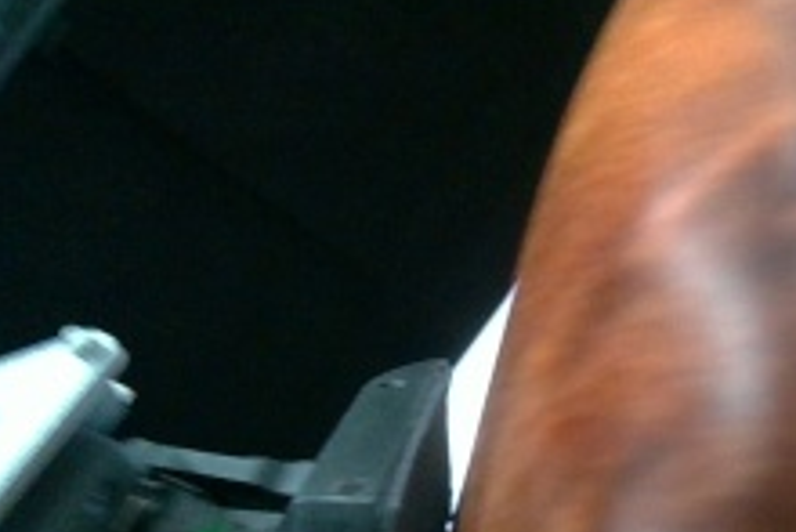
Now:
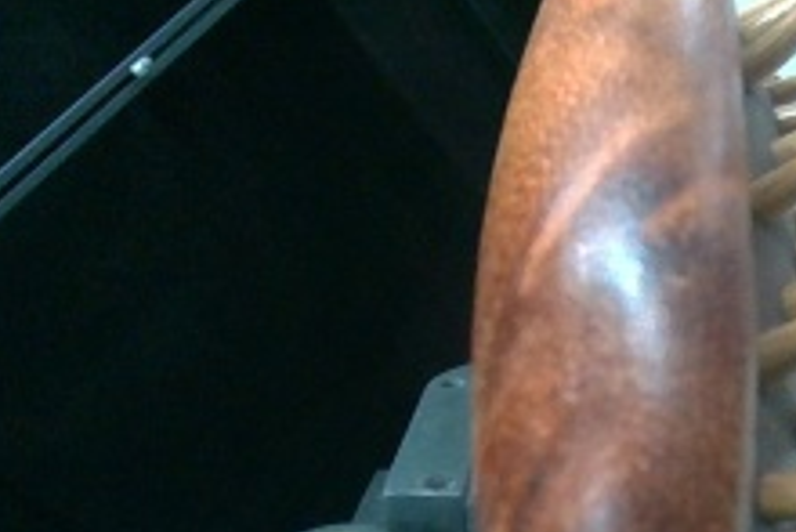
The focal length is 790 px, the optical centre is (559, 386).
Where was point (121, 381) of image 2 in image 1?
[303, 52]
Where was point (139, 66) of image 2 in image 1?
out of view
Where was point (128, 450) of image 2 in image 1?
[315, 127]
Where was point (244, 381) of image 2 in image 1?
[423, 58]
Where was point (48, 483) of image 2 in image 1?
[246, 156]
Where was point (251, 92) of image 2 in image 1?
out of view
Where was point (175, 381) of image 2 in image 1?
[355, 54]
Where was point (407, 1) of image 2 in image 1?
out of view
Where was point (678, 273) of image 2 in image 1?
moved
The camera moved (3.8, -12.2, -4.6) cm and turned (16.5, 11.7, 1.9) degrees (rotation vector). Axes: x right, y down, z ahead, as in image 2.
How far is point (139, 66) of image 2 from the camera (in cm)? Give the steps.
Match in image 1: out of view, so can't triangulate
Depth by eye: about 107.9 cm
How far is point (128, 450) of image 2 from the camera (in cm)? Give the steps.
Match in image 1: (315, 127)
Lens distortion: small
Corrected for the turn = (315, 127) rotated by (-16.5, -11.7, -1.9) degrees = (136, 363)
Shift in y = 363 - 450 = -87 px
Pixels from centre = 363 - 386 = -23 px
Depth = (focal length * move down - pixels from centre * move ahead) / shift = (790 * (-12.2) - (-23) * (-4.6)) / (-87) = (-9638 - 105.8) / (-87) = -9743.8 / (-87) = 112.0 cm
